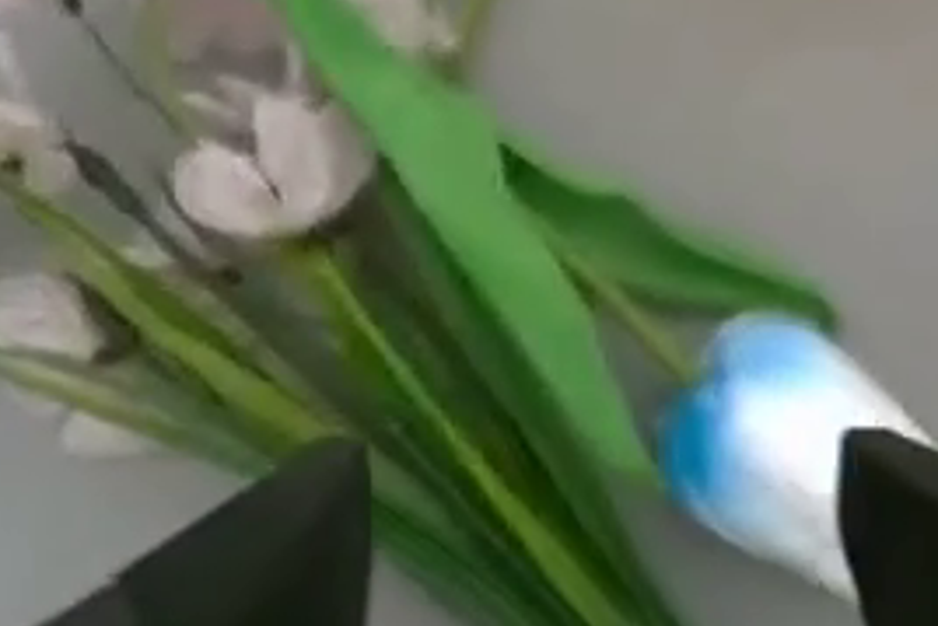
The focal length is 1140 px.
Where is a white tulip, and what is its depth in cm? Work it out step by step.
Position in the image: (775, 445)
Edge pixels: (738, 548), (839, 344)
Size in pixels = √((839 - 738)² + (548 - 344)²) = 228 px
Real size ≈ 3.7 cm
Depth = focal length · real size / size in pixels = 1140 · 3.7 / 228 = 18.5 cm
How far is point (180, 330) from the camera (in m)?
0.184
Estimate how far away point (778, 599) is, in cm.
19.3
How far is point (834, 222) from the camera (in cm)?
20.7
